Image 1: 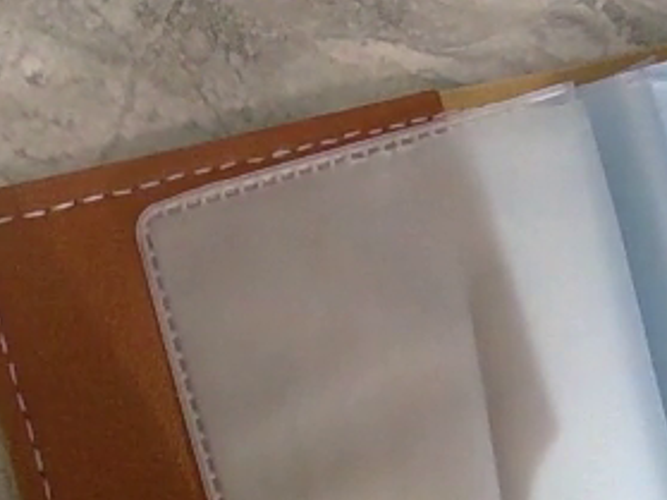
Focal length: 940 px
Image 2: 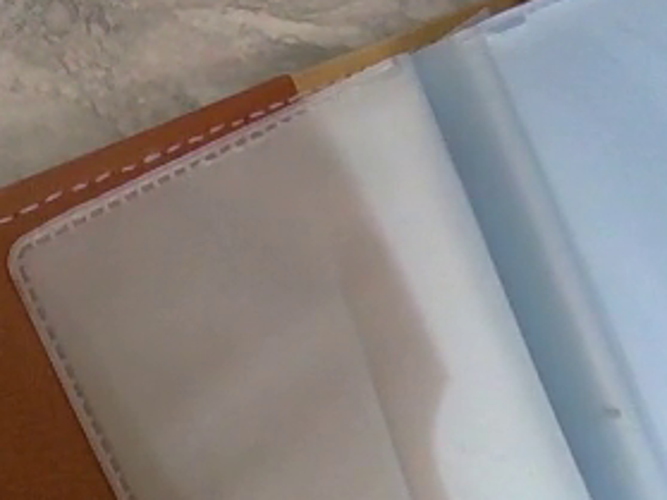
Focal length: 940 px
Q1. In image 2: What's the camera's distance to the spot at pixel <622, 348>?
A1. 13 centimetres

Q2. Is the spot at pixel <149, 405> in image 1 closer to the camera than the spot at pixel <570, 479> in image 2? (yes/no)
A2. Yes

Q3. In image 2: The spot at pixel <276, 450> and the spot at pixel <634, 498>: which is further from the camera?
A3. The spot at pixel <634, 498>

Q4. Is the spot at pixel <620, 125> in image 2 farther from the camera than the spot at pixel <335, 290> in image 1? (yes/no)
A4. Yes

